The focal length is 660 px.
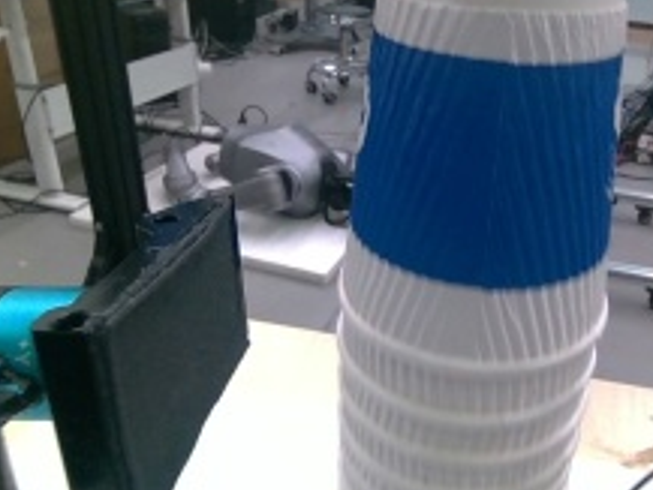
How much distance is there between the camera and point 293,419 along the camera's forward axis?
0.522 metres

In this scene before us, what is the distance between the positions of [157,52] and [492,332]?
8.940ft

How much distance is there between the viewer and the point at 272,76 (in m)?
3.543

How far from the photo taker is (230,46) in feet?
12.642

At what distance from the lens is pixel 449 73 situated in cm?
13.7

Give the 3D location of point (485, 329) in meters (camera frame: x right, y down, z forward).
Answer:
(0.038, 0.020, 0.151)

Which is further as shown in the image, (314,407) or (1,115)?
(1,115)

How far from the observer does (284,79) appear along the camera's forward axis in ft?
11.515

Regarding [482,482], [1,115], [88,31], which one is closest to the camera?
[482,482]

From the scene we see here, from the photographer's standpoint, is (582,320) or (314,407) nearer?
(582,320)

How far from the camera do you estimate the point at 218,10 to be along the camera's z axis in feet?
12.247

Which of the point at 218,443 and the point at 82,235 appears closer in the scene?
the point at 218,443

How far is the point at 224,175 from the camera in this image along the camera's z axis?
2.148 metres

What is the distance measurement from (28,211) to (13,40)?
53.5 centimetres

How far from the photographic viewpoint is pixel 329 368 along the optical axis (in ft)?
1.896

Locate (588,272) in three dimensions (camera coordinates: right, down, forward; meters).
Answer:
(0.065, 0.007, 0.154)

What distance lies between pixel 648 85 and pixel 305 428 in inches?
108.18

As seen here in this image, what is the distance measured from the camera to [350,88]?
10.974ft

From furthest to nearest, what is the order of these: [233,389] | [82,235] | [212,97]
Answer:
[212,97] → [82,235] → [233,389]

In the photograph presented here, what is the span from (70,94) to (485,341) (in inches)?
50.20

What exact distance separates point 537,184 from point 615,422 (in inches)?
17.51

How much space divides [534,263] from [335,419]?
15.69 inches

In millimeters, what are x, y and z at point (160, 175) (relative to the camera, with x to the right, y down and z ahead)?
(-559, -243, 2387)
